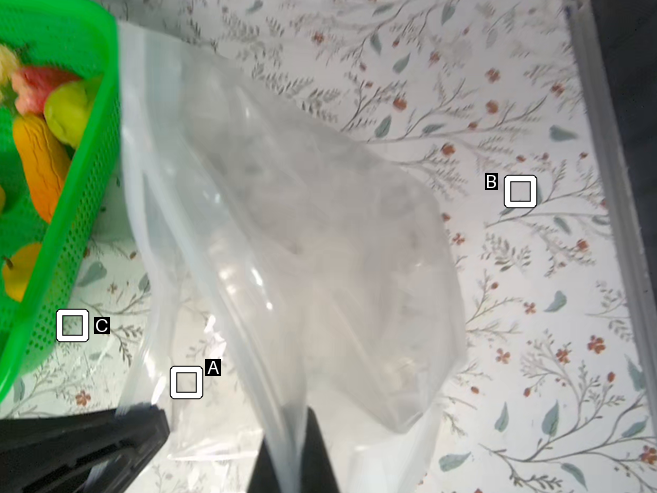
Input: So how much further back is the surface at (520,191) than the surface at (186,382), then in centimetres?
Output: 6.4 centimetres
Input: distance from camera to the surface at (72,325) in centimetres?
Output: 34.8 centimetres
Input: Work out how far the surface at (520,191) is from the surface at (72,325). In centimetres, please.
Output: 49.4 centimetres
